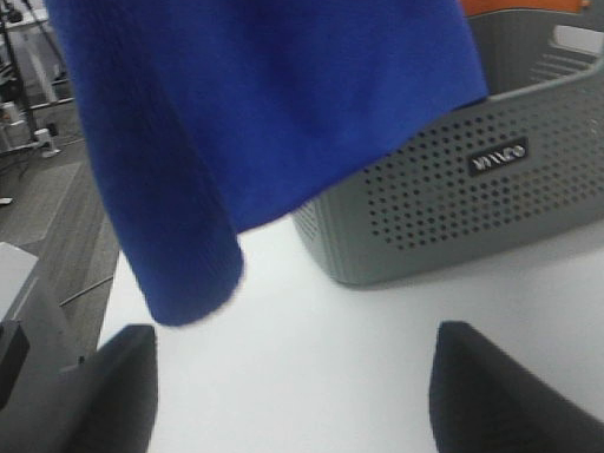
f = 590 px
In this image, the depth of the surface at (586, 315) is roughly 0.475 m.
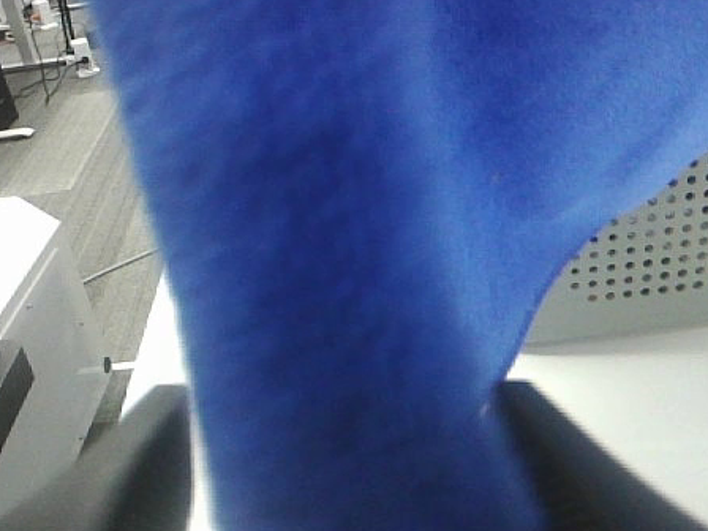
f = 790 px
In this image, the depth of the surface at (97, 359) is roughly 1.580 m.
